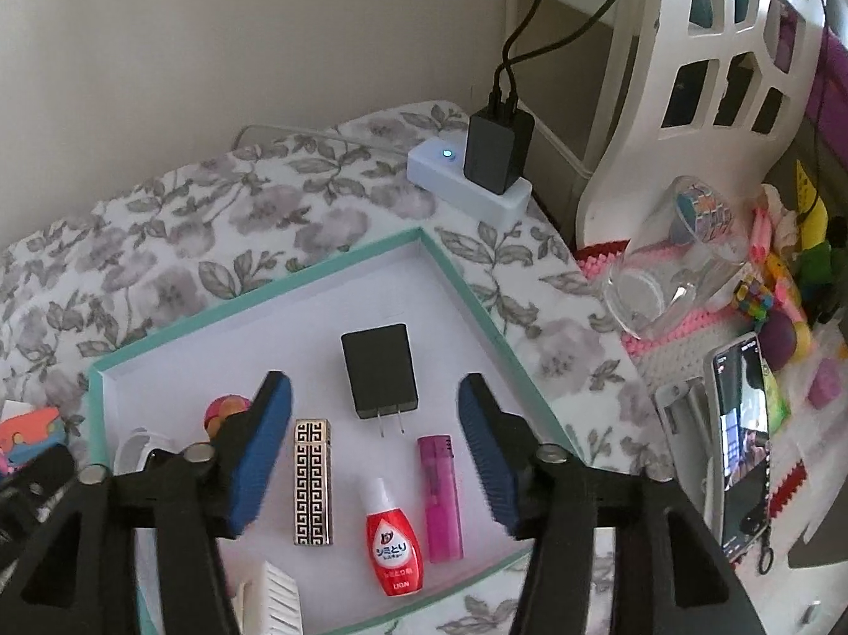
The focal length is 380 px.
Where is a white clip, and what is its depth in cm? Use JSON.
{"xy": [275, 598], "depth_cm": 14.3}
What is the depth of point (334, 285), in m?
0.292
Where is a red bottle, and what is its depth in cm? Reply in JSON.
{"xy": [392, 543], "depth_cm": 17.0}
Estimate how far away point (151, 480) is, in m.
0.067
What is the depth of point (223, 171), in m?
0.408
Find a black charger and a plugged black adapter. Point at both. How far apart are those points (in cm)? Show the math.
Black charger: pixel (381, 368), depth ≈ 22.6 cm
Plugged black adapter: pixel (489, 152), depth ≈ 27.9 cm
Offset across the image ≈ 17.6 cm
Depth offset = 27.9 − 22.6 = 5.3 cm
Straight-line distance = √(offset across the image² + depth offset²) = √(17.6² + 5.3²) = 18.4 cm
